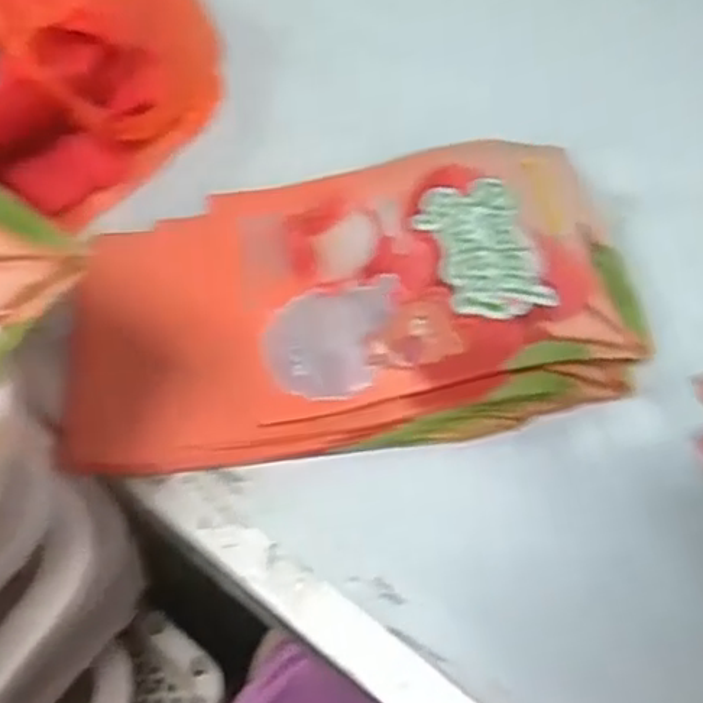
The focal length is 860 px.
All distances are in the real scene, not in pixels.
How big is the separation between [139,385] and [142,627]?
0.239m

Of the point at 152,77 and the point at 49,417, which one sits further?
the point at 152,77

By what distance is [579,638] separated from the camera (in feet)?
1.299

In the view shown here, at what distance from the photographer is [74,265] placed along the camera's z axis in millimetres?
315

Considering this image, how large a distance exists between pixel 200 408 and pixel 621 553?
0.219 meters

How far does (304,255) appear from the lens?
0.491m

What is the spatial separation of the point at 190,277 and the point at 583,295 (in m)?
0.217

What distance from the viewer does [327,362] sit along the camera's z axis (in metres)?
0.454

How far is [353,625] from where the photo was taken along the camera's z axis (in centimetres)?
39.6

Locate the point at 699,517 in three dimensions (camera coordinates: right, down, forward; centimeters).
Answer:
(16.3, 7.8, 40.5)

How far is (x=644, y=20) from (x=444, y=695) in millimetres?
546

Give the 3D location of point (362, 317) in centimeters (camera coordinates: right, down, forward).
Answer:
(0.6, -1.8, 46.4)

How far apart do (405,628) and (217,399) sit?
0.148 metres

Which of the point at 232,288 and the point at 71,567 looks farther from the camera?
the point at 232,288

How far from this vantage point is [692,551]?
0.401 metres

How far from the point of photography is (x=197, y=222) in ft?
1.623

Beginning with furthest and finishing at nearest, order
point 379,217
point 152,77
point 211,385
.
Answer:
point 152,77 → point 379,217 → point 211,385

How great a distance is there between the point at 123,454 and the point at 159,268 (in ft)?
0.365

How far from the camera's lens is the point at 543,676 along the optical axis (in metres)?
0.390

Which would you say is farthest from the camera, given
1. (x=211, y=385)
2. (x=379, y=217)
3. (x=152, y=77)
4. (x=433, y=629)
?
(x=152, y=77)

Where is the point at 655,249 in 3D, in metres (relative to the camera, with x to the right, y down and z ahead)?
(0.187, -0.063, 0.529)

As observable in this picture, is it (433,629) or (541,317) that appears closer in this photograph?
(433,629)

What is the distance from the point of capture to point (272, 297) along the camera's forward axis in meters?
0.478
